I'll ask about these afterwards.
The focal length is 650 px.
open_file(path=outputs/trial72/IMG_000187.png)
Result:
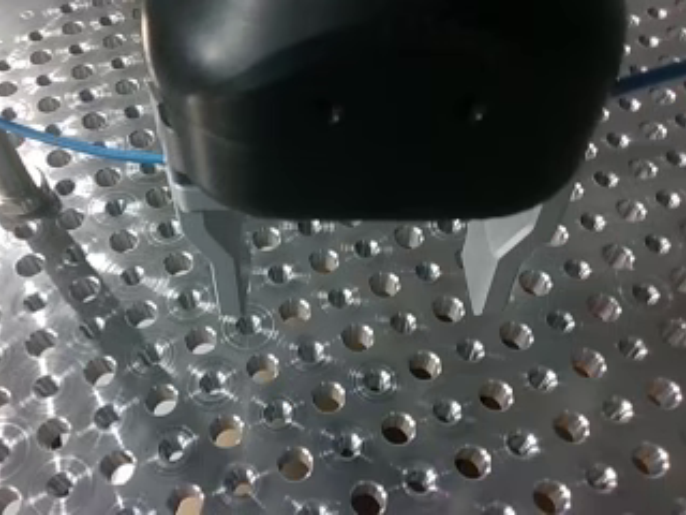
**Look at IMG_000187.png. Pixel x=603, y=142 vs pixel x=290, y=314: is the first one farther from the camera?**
Yes

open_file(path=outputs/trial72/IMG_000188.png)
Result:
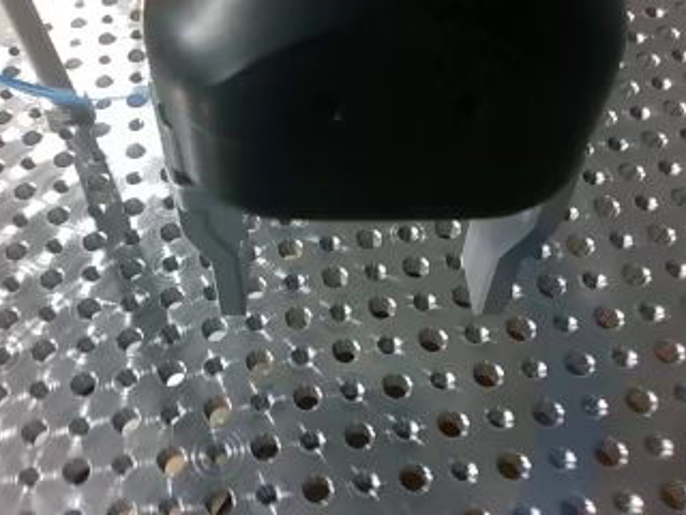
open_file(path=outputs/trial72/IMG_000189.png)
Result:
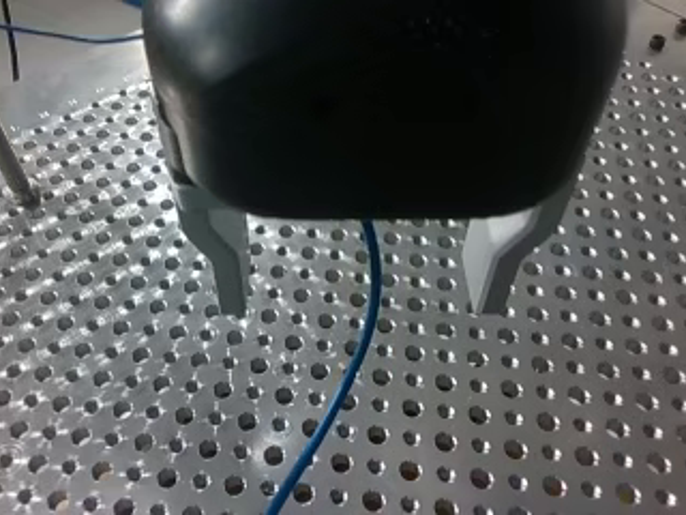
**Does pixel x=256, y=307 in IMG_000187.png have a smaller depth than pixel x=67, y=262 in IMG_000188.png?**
Yes

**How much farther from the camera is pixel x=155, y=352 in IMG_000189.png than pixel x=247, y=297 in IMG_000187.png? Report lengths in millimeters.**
110 mm

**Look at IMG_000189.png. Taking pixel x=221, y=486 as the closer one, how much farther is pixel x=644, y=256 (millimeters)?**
81 mm

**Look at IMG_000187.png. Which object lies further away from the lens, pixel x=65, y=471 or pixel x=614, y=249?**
Pixel x=614, y=249

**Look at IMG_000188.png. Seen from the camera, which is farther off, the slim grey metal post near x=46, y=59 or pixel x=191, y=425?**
The slim grey metal post near x=46, y=59

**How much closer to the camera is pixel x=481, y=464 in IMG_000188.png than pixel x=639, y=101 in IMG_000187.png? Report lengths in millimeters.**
55 mm

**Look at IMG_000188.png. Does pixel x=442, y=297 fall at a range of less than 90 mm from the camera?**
No

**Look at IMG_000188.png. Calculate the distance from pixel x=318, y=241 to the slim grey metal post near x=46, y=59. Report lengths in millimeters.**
126 mm

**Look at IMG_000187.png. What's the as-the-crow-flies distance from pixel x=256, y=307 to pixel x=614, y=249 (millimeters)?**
112 mm

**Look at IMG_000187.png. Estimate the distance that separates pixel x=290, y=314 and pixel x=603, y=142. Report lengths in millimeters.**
126 mm

